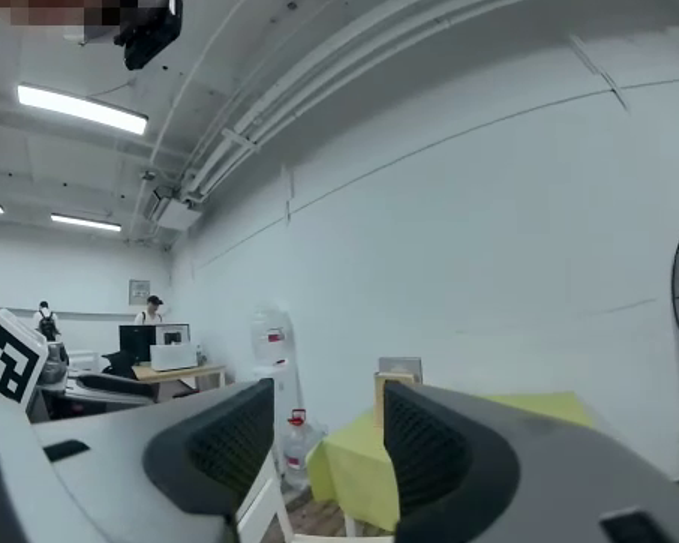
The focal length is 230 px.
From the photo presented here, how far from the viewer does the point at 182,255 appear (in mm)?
4517

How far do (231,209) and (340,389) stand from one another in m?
2.67

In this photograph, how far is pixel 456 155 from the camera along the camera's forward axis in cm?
116.0

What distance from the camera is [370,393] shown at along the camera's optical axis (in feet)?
4.50

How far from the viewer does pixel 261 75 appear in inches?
61.83

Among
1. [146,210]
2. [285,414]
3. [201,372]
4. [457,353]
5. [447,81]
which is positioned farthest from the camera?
[146,210]

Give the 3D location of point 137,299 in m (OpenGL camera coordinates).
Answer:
(-5.019, -0.680, -4.452)

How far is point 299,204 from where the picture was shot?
1.98 metres

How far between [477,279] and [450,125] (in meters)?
0.94

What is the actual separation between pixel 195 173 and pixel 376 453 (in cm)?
326.6

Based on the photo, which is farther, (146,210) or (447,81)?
(146,210)

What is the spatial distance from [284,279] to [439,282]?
1.34 metres

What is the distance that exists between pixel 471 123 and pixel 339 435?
1.72 metres

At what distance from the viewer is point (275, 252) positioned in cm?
214.9

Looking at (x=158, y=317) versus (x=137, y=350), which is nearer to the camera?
(x=137, y=350)

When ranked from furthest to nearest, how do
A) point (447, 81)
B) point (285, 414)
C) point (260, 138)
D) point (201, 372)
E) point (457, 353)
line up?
point (201, 372) > point (260, 138) > point (285, 414) > point (447, 81) > point (457, 353)

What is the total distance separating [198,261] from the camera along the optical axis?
3647mm

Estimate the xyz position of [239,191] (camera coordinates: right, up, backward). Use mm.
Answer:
(-1352, 1095, -2827)

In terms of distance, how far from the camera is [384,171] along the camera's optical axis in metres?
1.46

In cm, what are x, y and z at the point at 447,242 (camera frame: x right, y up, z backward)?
(58.6, 15.9, -117.4)

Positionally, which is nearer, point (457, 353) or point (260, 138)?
point (457, 353)

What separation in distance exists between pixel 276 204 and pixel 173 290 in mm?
4586

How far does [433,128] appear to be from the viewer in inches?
49.44
